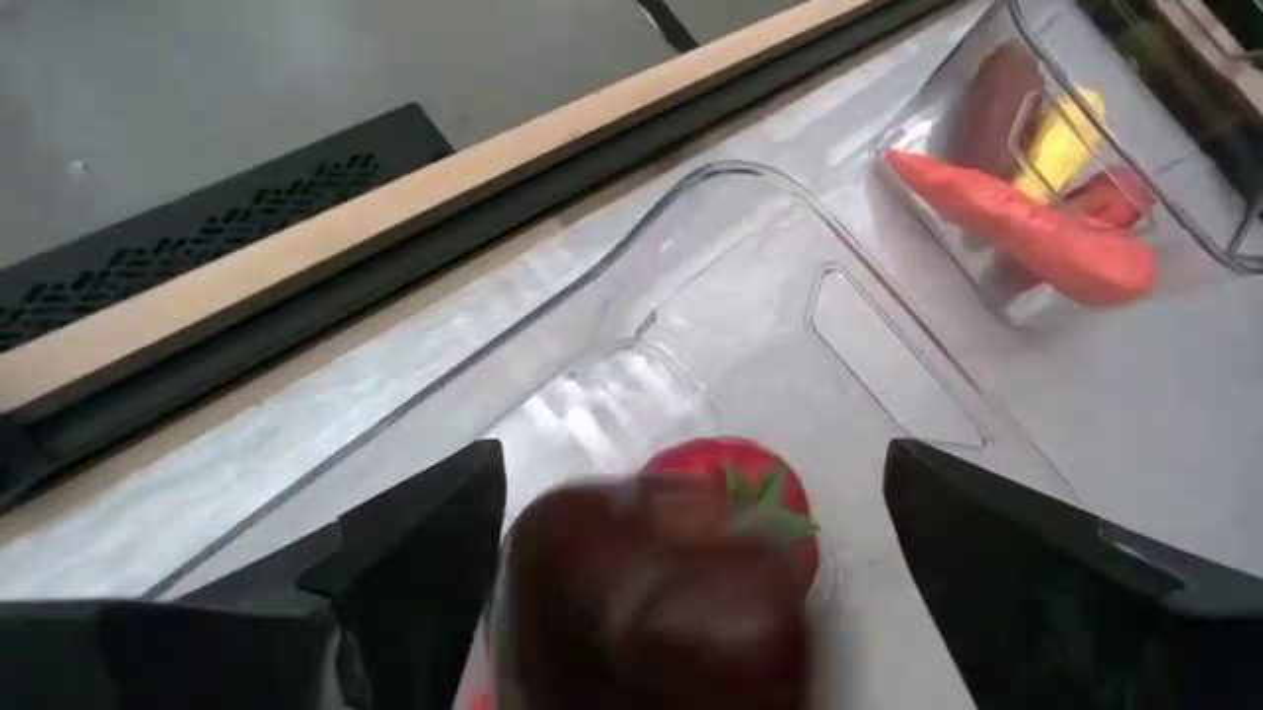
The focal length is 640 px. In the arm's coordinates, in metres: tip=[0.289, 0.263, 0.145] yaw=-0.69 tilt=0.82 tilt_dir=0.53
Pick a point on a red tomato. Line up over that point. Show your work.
Red tomato: at (735, 484)
Where the gripper would land: (529, 562)
Error right in the image ~ 0.053 m
Error up in the image ~ 0.019 m
Image right, in the arm's axes = (cos(yaw), sin(yaw)) = (cos(-0.69), sin(-0.69)) = (0.771, -0.637)
Image up, in the arm's axes = (-sin(yaw), cos(yaw)) = (0.637, 0.771)
Move = error right * image right + error up * image up = 0.053 * (0.771, -0.637) + 0.019 * (0.637, 0.771) = (0.053, -0.019) m
Target = tip + move = (0.289, 0.263) + (0.053, -0.019) = (0.342, 0.244) m
Length of the move = sqrt(0.053**2 + (-0.019)**2) = 0.056 m
Lined up to begin with (within 0.02 m)? 0.056 >= 0.02, so no
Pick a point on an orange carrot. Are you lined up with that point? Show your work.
Orange carrot: at (1017, 223)
Where the gripper would land: (529, 562)
Error right in the image ~ 0.239 m
Error up in the image ~ 0.174 m
Image right, in the arm's axes = (cos(yaw), sin(yaw)) = (cos(-0.69), sin(-0.69)) = (0.771, -0.637)
Image up, in the arm's axes = (-sin(yaw), cos(yaw)) = (0.637, 0.771)
Move = error right * image right + error up * image up = 0.239 * (0.771, -0.637) + 0.174 * (0.637, 0.771) = (0.295, -0.018) m
Target = tip + move = (0.289, 0.263) + (0.295, -0.018) = (0.584, 0.245) m
Length of the move = sqrt(0.295**2 + (-0.018)**2) = 0.296 m
Lined up (within 0.02 m)? 0.296 >= 0.02, so no
